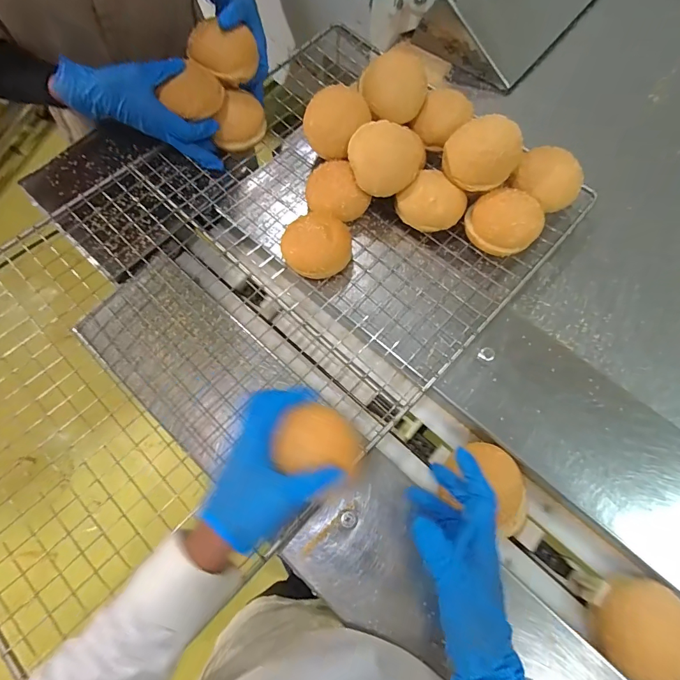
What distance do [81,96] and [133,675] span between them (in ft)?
1.997

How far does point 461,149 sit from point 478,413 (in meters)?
0.340

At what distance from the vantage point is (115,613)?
31.2 centimetres

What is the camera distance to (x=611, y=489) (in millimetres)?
456

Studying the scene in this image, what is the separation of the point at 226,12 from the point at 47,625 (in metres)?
0.760

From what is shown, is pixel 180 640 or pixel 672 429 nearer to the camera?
pixel 180 640

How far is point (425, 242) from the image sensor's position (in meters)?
0.579

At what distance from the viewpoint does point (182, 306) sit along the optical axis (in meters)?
0.543

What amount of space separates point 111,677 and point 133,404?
10.55 inches

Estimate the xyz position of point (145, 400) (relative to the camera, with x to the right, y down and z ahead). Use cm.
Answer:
(-23.9, 7.5, 50.1)

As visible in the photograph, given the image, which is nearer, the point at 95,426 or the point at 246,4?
the point at 95,426

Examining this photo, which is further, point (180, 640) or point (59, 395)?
point (59, 395)

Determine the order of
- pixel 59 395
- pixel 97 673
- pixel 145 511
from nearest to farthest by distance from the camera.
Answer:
1. pixel 97 673
2. pixel 145 511
3. pixel 59 395

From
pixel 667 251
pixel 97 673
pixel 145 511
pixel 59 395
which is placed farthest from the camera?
pixel 667 251

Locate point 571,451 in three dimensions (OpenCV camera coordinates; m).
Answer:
(0.267, 0.129, 0.470)

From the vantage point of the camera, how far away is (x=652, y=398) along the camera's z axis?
537 mm

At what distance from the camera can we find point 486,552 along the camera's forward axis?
0.340 m

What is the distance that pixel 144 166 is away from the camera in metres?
0.609

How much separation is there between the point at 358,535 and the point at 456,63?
791 mm

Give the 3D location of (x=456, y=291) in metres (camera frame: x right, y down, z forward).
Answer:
(0.155, -0.064, 0.544)

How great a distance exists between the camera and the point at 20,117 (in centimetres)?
175.0

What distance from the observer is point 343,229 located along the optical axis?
0.535 m

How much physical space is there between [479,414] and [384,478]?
0.450ft
